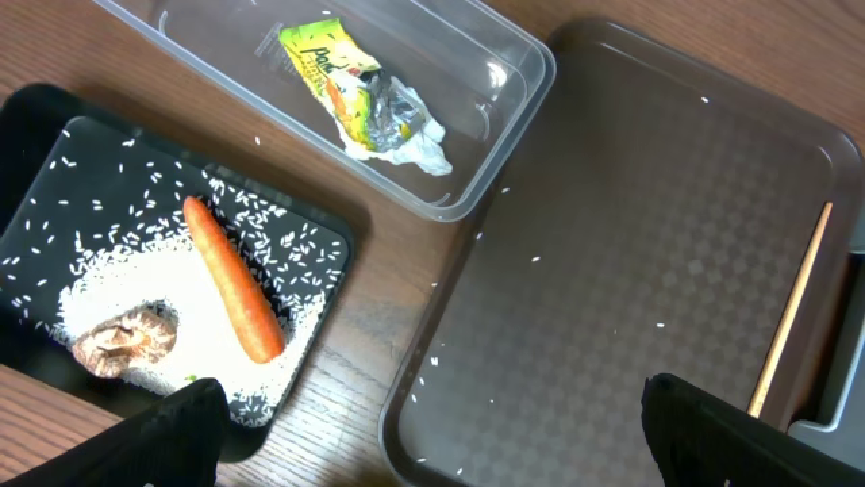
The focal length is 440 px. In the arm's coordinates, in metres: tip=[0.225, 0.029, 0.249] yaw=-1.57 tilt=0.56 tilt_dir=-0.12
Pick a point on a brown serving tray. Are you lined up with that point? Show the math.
Brown serving tray: pixel (653, 257)
Going straight down, the gripper lands at: (408, 318)
Error right in the image ≈ 0.202 m
Error up in the image ≈ 0.052 m
Image right, in the arm's axes = (cos(yaw), sin(yaw)) = (cos(-1.57), sin(-1.57)) = (0.001, -1.000)
Image up, in the arm's axes = (-sin(yaw), cos(yaw)) = (1.000, 0.001)
Move = error right × image right + error up × image up = 0.202 × (0.001, -1.000) + 0.052 × (1.000, 0.001) = (0.052, -0.202) m
New position = tip + move = (0.225, 0.029) + (0.052, -0.202) = (0.277, -0.173) m
Distance to move = √(0.052² + (-0.202)²) = 0.209 m
Lined up (within 0.02 m)? 0.209 ≥ 0.02, so no
